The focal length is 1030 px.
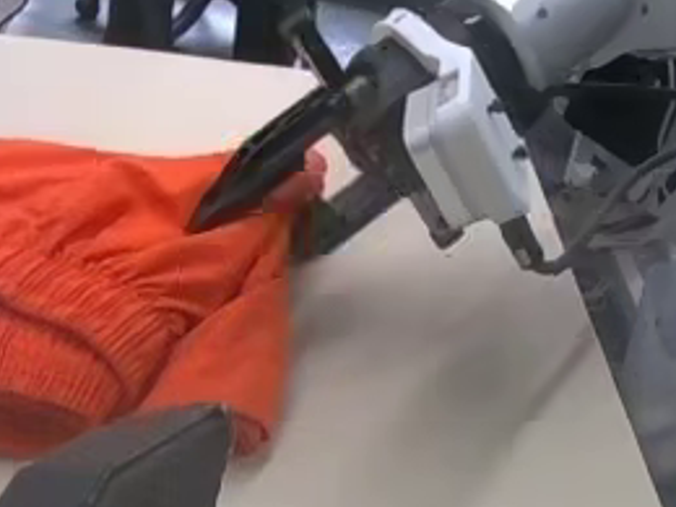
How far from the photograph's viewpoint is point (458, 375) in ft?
1.311

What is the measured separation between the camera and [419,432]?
0.368 m

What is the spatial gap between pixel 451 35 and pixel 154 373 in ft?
0.529

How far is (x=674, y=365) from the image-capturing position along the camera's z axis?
3.843 ft

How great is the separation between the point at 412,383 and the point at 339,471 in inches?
2.33

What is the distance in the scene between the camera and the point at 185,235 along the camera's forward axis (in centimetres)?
41.2

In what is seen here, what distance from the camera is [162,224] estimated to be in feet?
1.392

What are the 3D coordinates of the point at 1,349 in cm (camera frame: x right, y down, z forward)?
(-10.5, 3.2, 34.4)

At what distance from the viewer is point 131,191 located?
43.1 centimetres

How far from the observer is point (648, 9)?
1.362ft

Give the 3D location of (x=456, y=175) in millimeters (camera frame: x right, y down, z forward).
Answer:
(41, -26, 353)

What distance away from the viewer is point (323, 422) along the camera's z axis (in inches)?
14.53

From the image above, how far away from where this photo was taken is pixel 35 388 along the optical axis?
0.341 m

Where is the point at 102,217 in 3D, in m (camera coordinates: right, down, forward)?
(-0.087, -0.013, 0.414)

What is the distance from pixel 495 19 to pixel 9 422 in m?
0.222

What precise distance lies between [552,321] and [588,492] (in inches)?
4.23
